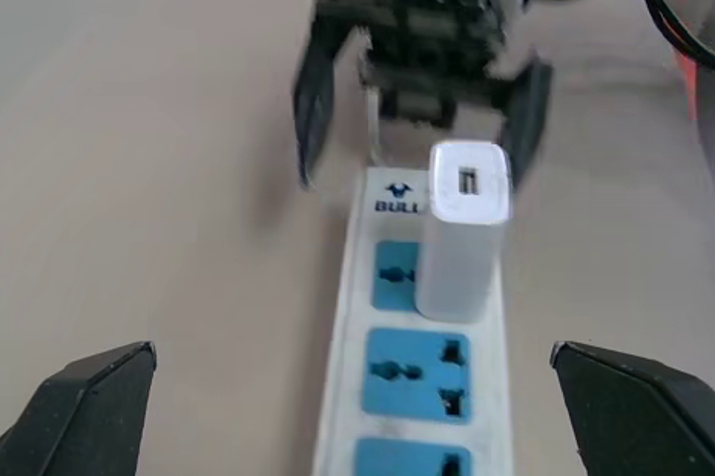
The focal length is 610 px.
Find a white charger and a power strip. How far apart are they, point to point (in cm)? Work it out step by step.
White charger: at (465, 226), depth ≈ 17.6 cm
Power strip: at (419, 469), depth ≈ 17.7 cm
Difference in the image plane ≈ 7.2 cm
Depth difference = 17.7 - 17.6 = 0.1 cm
Distance = sqrt(difference in the image plane^2 + depth difference^2) = sqrt(7.2^2 + 0.1^2) = 7.2 cm
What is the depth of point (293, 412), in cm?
22.8
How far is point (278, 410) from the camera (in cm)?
22.9
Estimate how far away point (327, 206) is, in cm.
29.4
